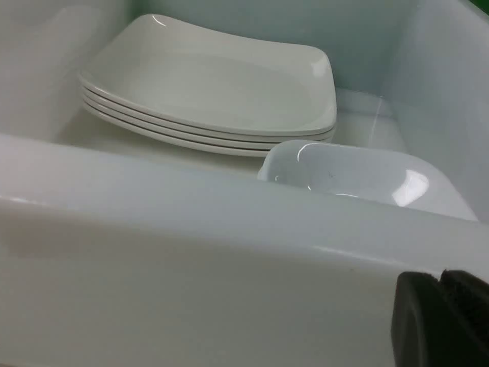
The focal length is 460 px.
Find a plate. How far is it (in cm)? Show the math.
Pixel: (210, 79)
Endpoints: (98, 54), (336, 104)
Apparent span = sqrt((336 - 98)^2 + (104 - 54)^2) = 243 px
True span ≈ 23.3 cm
Depth = focal length * true span / apparent span = 460 * 23.3 / 243 = 44.1 cm
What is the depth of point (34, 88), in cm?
36.7
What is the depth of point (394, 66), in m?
0.554
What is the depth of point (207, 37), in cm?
53.6
